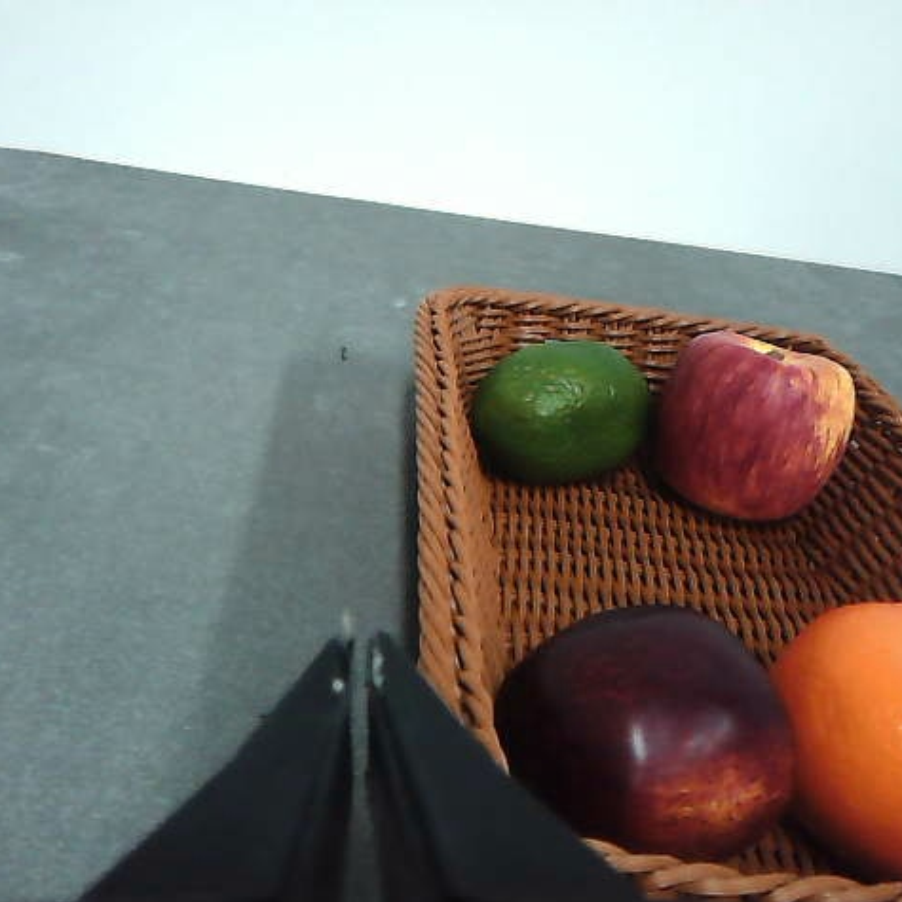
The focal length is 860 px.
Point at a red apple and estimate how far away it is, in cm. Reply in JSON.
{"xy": [754, 413], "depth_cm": 32.3}
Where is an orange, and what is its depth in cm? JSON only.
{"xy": [864, 675], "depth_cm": 21.3}
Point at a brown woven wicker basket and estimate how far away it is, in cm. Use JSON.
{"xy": [519, 561], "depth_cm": 32.0}
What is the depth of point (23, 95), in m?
0.691
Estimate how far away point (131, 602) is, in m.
0.293
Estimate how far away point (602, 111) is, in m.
0.676
